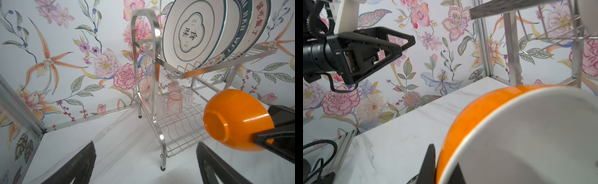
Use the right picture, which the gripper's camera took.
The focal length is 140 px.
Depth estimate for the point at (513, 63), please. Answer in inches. about 8.8 in
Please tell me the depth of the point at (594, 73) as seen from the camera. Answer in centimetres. about 39.0 cm
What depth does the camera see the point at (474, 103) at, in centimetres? about 8.5 cm
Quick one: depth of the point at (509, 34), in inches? about 8.1 in
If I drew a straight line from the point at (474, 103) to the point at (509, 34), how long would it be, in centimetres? about 16.8 cm
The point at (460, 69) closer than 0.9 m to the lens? yes
